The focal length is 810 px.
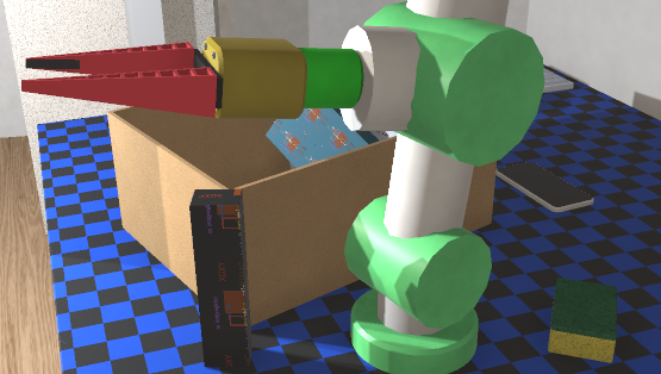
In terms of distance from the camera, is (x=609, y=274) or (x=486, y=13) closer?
(x=486, y=13)

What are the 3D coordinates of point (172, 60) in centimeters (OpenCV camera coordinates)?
(-11.6, -9.3, 58.6)

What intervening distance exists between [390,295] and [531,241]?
12.96 inches

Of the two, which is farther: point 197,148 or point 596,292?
point 197,148

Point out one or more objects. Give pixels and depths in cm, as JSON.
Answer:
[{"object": "sponge", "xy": [584, 320], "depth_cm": 84.9}, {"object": "phone", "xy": [544, 187], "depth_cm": 118.3}, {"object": "box", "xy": [222, 276], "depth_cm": 78.4}]

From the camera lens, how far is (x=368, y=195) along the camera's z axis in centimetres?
94.1

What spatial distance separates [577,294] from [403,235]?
0.756ft

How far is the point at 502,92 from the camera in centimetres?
58.4

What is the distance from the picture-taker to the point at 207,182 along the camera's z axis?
0.844 metres

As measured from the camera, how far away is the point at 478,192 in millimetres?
1065

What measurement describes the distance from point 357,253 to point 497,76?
30.2 cm

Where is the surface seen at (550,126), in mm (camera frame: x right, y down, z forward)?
(373, -102, 1411)

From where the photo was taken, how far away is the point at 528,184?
1194 millimetres

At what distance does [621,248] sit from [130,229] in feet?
2.073

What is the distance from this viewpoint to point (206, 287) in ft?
2.588

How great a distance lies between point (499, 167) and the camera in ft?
4.154

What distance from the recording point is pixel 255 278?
876 mm

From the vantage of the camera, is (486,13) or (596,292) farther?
(596,292)
